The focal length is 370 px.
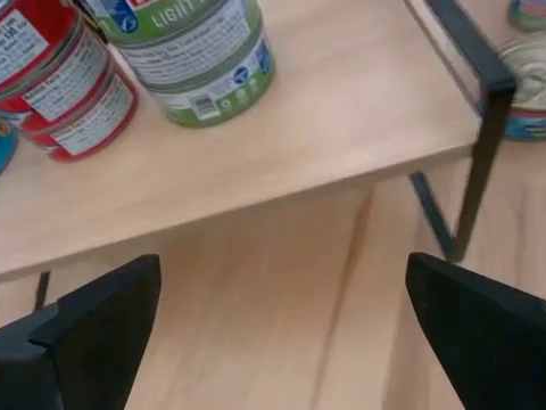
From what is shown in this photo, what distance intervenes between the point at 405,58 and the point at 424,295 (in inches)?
6.69

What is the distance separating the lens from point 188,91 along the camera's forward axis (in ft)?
0.693

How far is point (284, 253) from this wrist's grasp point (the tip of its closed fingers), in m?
0.233

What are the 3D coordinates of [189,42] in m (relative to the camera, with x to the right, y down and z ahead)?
(-0.044, -0.085, 0.189)

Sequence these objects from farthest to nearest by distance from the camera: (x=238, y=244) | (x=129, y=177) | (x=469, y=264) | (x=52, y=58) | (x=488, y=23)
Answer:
(x=488, y=23) > (x=238, y=244) > (x=469, y=264) > (x=129, y=177) > (x=52, y=58)

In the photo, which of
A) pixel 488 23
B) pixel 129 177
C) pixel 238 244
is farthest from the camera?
pixel 488 23

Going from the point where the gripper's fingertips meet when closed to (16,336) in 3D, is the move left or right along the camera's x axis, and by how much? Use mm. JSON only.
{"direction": "left", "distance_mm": 44}

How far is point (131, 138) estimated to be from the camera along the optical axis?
25.2cm

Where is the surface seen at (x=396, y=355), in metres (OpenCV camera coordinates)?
(0.090, 0.111, 0.276)

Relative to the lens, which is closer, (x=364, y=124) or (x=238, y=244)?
(x=364, y=124)

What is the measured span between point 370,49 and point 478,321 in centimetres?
19.8

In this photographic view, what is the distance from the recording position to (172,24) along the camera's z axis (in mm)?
179

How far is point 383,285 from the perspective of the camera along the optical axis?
0.304 meters

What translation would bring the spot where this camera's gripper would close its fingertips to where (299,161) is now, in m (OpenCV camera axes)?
(0.013, -0.044, 0.095)

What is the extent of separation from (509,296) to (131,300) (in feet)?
0.267

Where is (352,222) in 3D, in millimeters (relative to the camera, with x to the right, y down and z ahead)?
(71, 16, 341)

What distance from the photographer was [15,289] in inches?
15.80

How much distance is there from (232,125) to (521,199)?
24.6cm

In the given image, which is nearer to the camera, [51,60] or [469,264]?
[51,60]

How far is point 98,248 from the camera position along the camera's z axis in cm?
21.4

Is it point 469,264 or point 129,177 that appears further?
point 469,264

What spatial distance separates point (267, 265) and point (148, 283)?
0.814 ft

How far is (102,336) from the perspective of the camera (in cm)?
7.1

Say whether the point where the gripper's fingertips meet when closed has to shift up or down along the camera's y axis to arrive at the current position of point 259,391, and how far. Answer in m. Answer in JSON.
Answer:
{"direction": "down", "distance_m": 0.125}

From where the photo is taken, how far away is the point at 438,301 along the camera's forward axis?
0.092m

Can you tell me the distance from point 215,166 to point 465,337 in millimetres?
164

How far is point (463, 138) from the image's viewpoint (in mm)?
184
